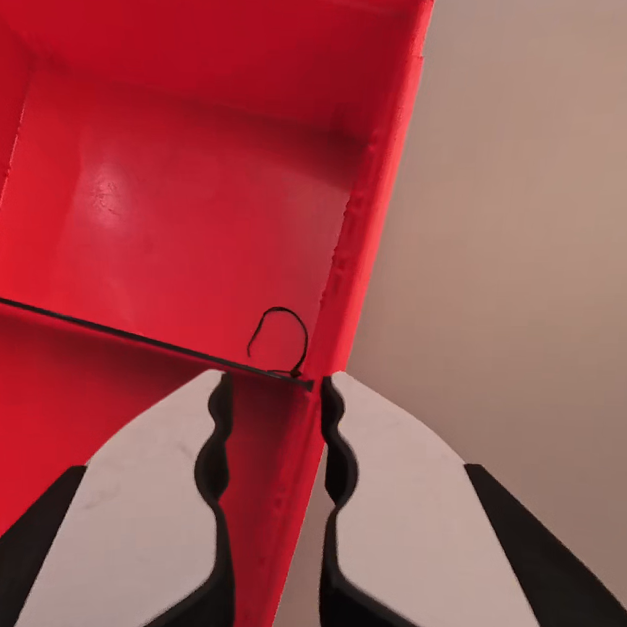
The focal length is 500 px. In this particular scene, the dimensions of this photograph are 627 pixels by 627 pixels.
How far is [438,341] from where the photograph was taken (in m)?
0.267

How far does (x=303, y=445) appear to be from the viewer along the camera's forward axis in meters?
0.170

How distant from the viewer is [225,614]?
69 millimetres

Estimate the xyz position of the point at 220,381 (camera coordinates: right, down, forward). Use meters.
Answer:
(-0.023, 0.017, 0.119)

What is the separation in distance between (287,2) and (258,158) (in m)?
0.078

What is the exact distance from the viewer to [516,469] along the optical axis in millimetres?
255

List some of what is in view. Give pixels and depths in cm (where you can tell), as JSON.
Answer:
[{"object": "red bin", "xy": [140, 211], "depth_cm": 27.5}, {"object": "thin black tie", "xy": [305, 332]}]

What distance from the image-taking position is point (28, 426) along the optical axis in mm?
256

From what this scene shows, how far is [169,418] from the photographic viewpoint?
4.10 inches

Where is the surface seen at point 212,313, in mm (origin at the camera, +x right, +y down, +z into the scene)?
(-55, 2, 265)

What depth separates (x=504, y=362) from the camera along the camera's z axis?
10.42 inches

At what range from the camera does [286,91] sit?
0.260 meters
